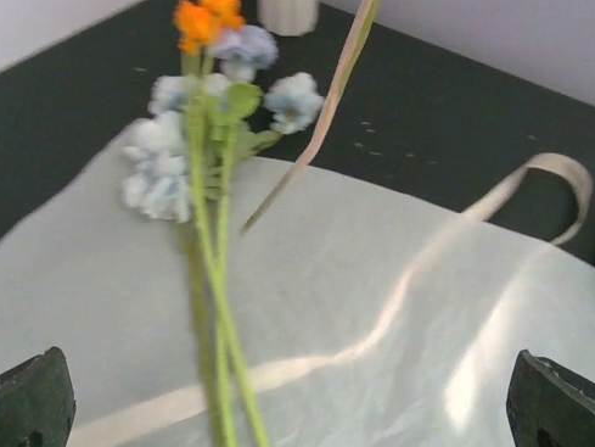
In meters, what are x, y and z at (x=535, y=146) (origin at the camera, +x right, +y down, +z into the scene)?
(0.281, -0.091, 0.563)

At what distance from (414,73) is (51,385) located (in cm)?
63.7

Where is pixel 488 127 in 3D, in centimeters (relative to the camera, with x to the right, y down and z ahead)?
(23.3, -11.7, 58.1)

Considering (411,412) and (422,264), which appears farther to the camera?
(422,264)

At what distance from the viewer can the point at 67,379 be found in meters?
0.093

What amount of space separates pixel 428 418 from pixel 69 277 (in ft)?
1.051

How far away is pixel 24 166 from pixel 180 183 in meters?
0.198

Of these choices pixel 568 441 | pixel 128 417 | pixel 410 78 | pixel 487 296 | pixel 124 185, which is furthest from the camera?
pixel 410 78

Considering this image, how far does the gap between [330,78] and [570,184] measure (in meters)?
0.314

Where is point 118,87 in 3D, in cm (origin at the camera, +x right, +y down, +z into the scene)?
(-22.7, -17.3, 59.6)

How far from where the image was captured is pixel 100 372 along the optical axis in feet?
1.205

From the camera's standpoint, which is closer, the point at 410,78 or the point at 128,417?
the point at 128,417

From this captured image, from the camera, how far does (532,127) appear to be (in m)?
0.586

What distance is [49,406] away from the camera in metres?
0.086

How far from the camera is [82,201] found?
472mm

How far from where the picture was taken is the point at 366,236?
1.483ft

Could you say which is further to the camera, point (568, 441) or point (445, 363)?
point (445, 363)

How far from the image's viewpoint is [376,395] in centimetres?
36.6

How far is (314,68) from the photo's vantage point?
0.640 metres

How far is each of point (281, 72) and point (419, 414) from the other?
17.88 inches

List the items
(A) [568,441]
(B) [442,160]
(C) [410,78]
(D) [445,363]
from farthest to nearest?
(C) [410,78] → (B) [442,160] → (D) [445,363] → (A) [568,441]

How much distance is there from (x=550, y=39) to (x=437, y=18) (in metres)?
0.166

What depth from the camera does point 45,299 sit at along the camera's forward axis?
40.2cm
